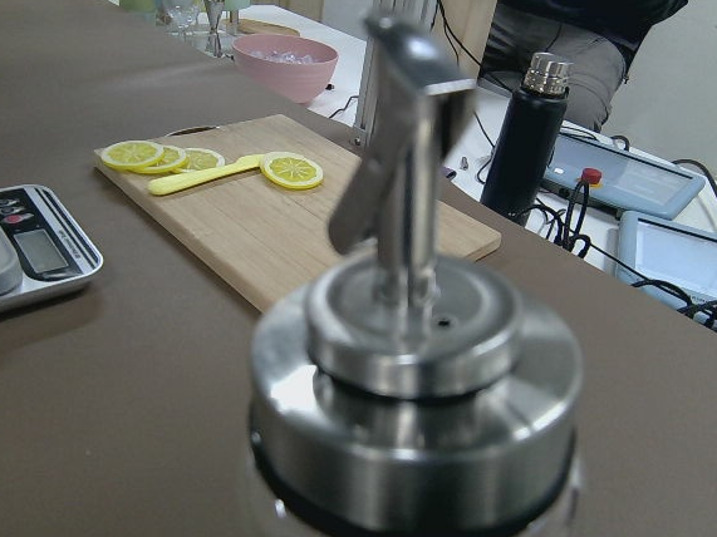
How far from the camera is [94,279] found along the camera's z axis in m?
0.43

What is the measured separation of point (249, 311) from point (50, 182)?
0.26 metres

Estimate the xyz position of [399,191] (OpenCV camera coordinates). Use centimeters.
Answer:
(1.1, -2.0, 15.0)

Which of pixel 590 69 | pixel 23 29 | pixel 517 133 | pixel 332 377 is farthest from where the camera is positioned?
pixel 590 69

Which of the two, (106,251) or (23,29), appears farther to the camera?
(23,29)

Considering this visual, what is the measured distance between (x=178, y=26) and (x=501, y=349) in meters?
1.20

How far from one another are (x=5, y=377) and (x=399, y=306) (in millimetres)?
287

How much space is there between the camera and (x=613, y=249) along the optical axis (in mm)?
778

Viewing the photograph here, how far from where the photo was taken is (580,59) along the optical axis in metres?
1.35

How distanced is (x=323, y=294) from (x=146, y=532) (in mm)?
184

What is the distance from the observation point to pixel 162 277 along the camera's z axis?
43.9cm

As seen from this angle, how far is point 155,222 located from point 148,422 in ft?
0.72

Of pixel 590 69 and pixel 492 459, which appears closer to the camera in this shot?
pixel 492 459

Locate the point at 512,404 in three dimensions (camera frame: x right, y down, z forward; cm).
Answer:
(4.1, 3.6, 15.6)

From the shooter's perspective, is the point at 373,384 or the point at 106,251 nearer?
the point at 373,384

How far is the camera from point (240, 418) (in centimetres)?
34.2

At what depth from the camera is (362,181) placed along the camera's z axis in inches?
6.29

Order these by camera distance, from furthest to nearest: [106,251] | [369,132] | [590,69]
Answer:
[590,69] → [369,132] → [106,251]

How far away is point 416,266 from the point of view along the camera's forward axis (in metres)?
0.16

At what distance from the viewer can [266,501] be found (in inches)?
6.78

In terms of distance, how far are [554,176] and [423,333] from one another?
0.81m

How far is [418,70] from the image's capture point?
0.14 meters

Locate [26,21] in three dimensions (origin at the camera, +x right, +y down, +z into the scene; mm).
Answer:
(-546, -406, 933)
